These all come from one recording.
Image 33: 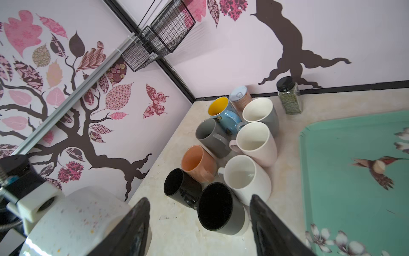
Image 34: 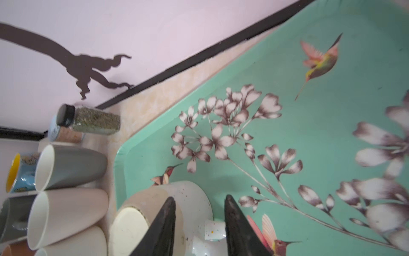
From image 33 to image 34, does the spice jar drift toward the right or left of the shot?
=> Left
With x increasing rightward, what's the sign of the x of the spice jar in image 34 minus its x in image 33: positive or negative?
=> Negative
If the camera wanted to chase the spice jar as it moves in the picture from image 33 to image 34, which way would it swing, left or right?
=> Left
